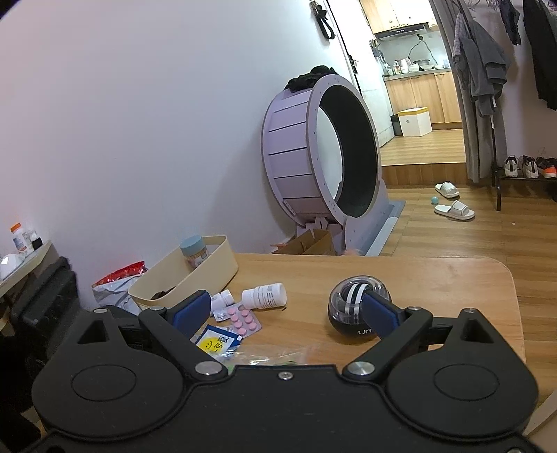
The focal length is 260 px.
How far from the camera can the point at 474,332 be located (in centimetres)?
6.8

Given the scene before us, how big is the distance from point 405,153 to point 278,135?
1569mm

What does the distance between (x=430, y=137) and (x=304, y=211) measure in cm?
210.8

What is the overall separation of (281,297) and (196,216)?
0.834 metres

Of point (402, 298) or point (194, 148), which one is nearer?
point (402, 298)

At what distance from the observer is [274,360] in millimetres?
277

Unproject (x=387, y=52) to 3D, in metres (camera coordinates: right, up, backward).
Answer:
(1.418, 2.470, -2.766)

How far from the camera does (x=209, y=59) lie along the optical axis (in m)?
1.026

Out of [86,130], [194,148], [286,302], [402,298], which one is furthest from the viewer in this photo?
[194,148]

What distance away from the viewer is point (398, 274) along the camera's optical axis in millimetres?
338

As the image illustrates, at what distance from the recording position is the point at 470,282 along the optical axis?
268 millimetres

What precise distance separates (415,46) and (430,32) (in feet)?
1.100

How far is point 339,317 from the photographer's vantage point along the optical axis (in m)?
0.250

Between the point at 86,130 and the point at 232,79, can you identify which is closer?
the point at 86,130

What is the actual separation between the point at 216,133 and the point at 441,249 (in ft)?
3.966

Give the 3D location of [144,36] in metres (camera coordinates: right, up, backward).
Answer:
(-0.601, 0.837, -0.760)

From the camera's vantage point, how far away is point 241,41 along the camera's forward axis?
114.7 centimetres

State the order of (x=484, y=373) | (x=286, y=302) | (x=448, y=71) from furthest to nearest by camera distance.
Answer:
(x=448, y=71) > (x=286, y=302) > (x=484, y=373)

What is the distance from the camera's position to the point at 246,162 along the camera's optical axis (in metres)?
1.269

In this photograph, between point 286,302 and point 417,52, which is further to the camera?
point 417,52

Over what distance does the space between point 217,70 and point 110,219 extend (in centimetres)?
84.7

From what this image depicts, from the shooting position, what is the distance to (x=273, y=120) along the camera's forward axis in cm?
116.1

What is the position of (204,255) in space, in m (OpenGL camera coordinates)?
(-0.157, -0.048, -0.496)
